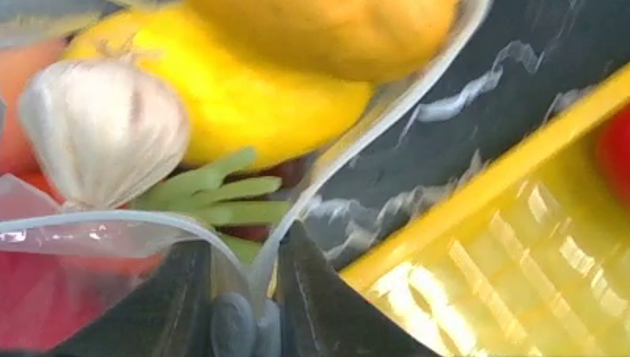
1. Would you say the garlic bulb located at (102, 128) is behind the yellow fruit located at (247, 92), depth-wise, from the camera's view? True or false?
False.
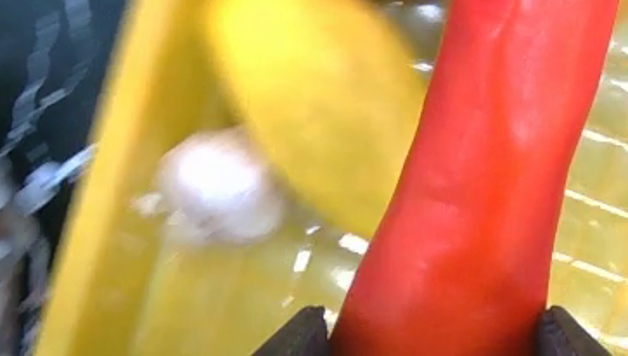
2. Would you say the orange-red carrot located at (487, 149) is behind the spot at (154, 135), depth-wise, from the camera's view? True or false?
False.
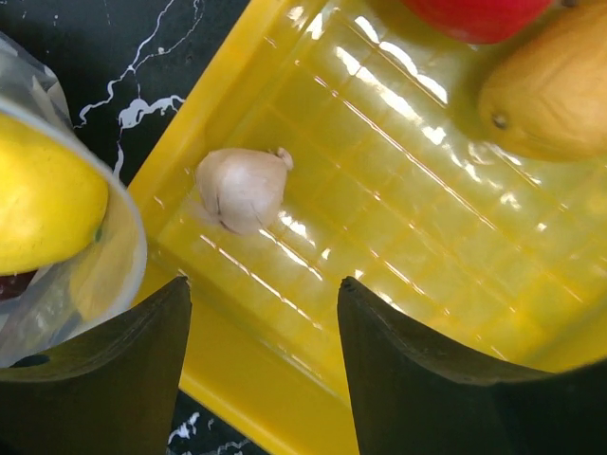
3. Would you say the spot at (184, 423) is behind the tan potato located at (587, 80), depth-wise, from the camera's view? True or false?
True.
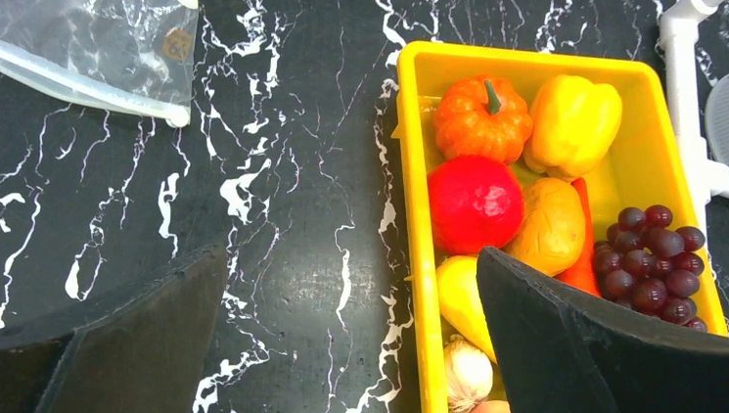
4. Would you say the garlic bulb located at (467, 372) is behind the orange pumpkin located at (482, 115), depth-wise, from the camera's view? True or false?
False.
